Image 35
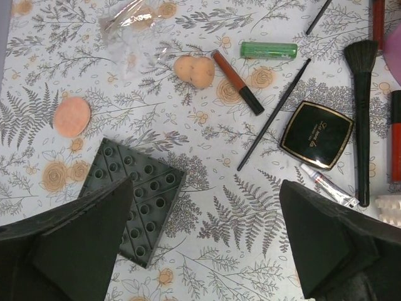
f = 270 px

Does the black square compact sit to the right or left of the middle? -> Right
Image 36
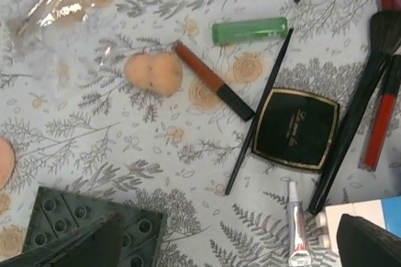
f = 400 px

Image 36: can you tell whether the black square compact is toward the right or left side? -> Right
